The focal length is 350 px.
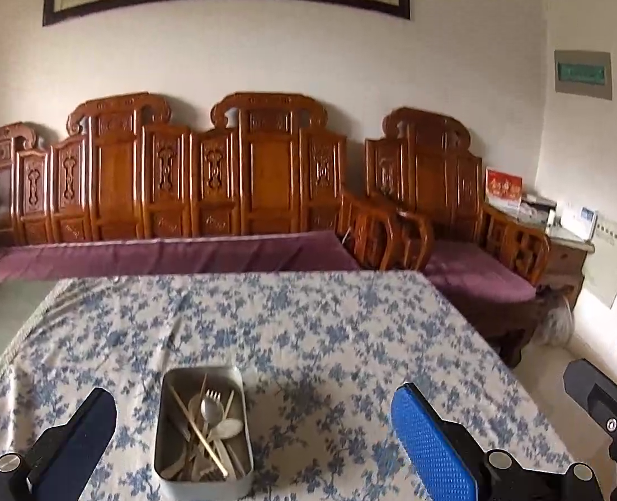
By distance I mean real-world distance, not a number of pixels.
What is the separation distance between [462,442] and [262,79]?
1.601 meters

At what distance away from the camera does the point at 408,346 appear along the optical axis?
0.671 metres

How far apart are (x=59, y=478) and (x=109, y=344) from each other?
62.4cm

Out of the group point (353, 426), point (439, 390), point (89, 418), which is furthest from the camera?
point (439, 390)

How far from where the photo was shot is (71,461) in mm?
62

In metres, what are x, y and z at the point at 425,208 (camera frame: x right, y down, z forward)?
(0.590, -0.220, 1.658)

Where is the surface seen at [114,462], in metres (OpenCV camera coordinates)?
(-0.255, 0.285, 0.345)

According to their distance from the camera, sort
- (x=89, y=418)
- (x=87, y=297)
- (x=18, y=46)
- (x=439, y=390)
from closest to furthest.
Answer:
(x=89, y=418) < (x=439, y=390) < (x=87, y=297) < (x=18, y=46)

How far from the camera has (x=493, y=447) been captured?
0.432 meters

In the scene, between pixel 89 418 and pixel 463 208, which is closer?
pixel 89 418

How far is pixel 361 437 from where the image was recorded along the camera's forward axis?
17.78 inches

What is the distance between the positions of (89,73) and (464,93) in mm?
1876

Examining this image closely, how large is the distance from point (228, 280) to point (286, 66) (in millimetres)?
1093

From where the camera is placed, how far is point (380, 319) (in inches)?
29.89

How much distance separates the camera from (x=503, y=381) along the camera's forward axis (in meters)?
0.585

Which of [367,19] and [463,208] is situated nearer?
[367,19]

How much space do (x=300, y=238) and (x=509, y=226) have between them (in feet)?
3.370

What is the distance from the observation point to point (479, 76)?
5.174 feet

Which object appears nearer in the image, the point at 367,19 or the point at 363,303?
the point at 363,303

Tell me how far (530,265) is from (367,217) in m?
0.836

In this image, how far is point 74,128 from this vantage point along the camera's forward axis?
1.259m

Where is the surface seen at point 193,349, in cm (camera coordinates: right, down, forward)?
(-21.3, 18.4, 60.0)

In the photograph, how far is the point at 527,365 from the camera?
4.609 feet
